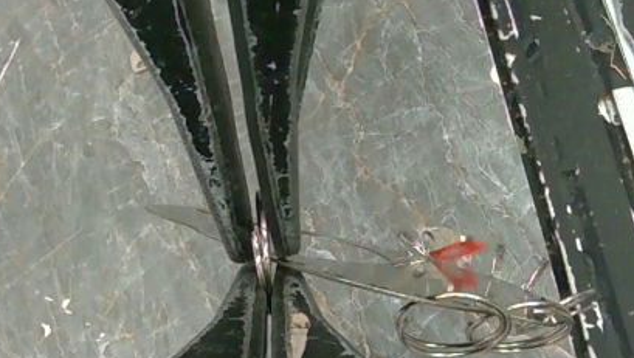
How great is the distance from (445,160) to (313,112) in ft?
0.31

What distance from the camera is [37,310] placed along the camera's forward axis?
486 mm

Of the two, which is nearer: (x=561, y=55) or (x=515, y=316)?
(x=515, y=316)

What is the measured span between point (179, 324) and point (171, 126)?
5.60 inches

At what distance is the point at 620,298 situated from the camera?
34.8cm

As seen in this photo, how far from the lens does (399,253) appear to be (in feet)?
1.30

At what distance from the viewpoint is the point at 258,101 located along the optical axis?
0.11 metres

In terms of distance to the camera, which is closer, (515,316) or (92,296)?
(515,316)

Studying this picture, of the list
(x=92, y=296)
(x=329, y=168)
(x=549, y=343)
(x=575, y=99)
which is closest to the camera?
(x=549, y=343)

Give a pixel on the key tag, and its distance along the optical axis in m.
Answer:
(461, 279), 0.378 m

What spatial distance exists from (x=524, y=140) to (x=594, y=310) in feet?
0.33

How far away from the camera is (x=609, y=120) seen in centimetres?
37.3

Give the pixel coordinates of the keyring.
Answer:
(456, 327)

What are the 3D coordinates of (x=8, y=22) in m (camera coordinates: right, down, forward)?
(-0.272, -0.138, 0.576)

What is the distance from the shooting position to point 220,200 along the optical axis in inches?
4.77

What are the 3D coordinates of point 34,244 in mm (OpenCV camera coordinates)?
(-218, 50, 502)

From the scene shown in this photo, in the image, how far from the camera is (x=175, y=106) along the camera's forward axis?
11.1 cm

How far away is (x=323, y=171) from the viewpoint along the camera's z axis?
42.9 cm

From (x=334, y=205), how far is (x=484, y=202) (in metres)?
0.09
